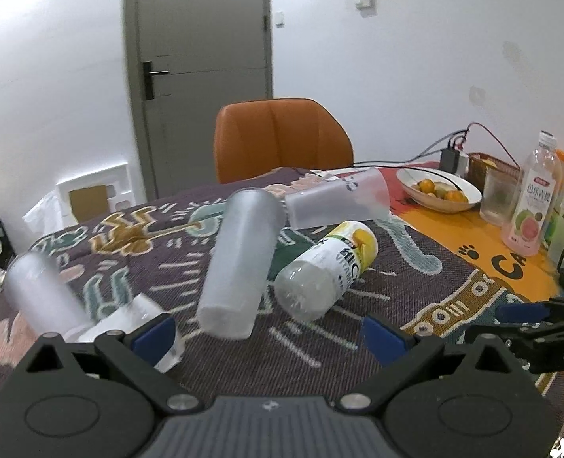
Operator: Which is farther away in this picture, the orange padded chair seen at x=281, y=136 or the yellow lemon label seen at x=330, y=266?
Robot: orange padded chair
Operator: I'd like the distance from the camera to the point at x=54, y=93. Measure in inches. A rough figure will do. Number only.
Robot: 43
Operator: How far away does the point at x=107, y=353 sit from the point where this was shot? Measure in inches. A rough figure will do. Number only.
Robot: 3
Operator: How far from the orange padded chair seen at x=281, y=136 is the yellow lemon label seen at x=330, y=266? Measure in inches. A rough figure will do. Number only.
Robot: 27
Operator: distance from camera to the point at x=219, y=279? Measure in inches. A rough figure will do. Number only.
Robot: 10
